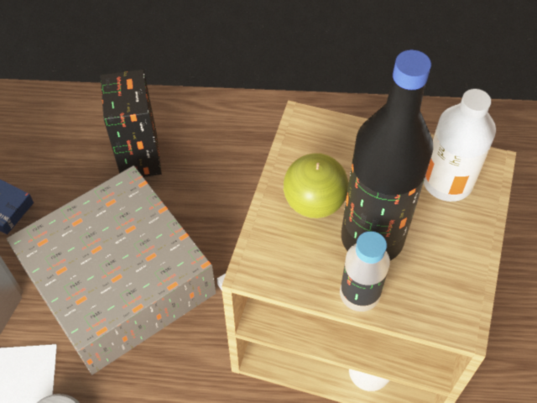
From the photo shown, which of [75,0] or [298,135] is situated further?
[75,0]

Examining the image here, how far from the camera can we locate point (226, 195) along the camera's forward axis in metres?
1.283

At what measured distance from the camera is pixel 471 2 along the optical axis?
266.6 cm

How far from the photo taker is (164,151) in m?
1.330

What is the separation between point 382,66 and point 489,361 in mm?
1537

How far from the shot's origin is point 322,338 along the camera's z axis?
991 mm

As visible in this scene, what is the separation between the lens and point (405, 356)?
3.210ft

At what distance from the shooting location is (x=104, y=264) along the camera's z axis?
1.105 metres

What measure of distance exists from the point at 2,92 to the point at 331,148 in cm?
71.4

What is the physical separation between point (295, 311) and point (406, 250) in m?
0.188

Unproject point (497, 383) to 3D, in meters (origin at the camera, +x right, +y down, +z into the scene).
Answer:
(0.332, 0.263, 1.113)

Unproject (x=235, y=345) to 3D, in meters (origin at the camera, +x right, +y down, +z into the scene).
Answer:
(-0.044, 0.192, 1.028)

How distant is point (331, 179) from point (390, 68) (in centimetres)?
171.3

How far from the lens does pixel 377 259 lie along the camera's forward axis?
0.776 meters

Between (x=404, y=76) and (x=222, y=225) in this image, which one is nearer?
(x=404, y=76)

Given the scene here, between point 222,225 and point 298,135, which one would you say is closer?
point 298,135

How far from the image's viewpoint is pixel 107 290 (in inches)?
42.66
